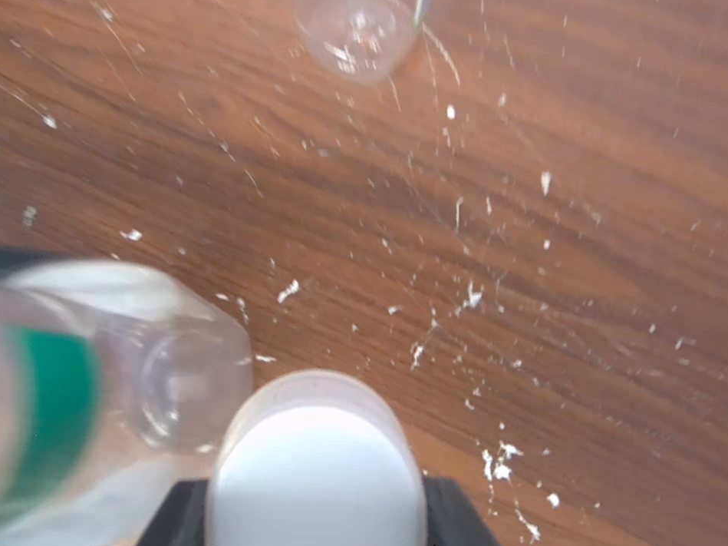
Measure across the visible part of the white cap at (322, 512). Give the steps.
Actual span: about 3.5 cm
Edges: (207, 512), (425, 512)
Span in pixels = 425 - 207 = 218 px
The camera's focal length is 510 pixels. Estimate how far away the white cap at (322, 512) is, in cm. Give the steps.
Distance from the camera = focal length * actual span / span in pixels = 510 * 3.5 / 218 = 8.2 cm
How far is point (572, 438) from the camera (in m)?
0.235
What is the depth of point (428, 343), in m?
0.248
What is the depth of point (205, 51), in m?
0.296
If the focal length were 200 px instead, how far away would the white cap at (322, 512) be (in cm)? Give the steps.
Distance from the camera = focal length * actual span / span in pixels = 200 * 3.5 / 218 = 3.2 cm
